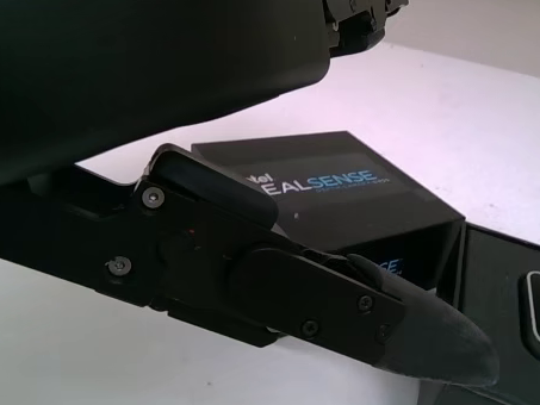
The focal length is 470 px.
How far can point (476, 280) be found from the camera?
0.511 ft

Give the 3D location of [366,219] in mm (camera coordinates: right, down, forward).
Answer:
(35, 6, 170)

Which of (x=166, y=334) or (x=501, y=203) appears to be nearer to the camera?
(x=166, y=334)

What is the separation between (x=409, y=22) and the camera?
489mm

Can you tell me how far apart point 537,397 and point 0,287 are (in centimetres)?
18.5

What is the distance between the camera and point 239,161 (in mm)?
194

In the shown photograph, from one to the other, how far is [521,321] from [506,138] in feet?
0.805

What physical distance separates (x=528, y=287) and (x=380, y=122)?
0.694 feet

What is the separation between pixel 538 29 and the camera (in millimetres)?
467

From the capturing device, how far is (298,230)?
0.517ft

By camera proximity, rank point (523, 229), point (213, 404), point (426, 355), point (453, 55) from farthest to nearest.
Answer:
point (453, 55) → point (523, 229) → point (213, 404) → point (426, 355)

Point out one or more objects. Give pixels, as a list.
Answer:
- printed lid (320, 185)

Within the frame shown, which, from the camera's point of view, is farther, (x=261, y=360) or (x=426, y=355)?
(x=261, y=360)

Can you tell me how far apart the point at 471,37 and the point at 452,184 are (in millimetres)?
280

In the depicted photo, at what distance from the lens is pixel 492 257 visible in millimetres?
167

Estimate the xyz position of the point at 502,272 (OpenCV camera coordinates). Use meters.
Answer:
(0.081, 0.024, 0.161)

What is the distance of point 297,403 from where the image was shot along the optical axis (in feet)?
0.522

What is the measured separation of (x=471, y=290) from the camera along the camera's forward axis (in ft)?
0.498
